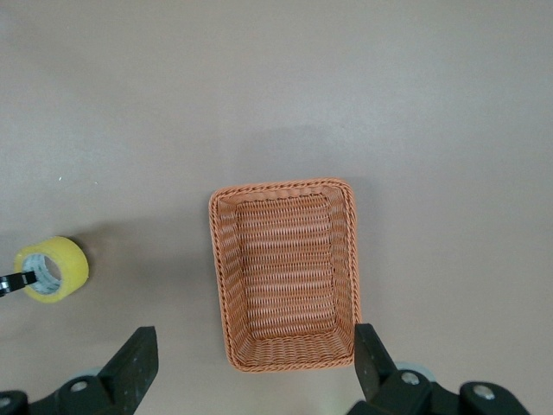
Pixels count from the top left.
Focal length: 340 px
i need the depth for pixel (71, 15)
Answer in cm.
Close to 58.5 centimetres.
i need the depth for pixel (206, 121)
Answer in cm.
Close to 60.2 centimetres.
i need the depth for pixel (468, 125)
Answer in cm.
Close to 58.1 centimetres.
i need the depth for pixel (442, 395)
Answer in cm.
Close to 10.3 centimetres.
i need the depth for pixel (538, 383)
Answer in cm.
Close to 64.4 centimetres.
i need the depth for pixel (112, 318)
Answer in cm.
Close to 67.0 centimetres.
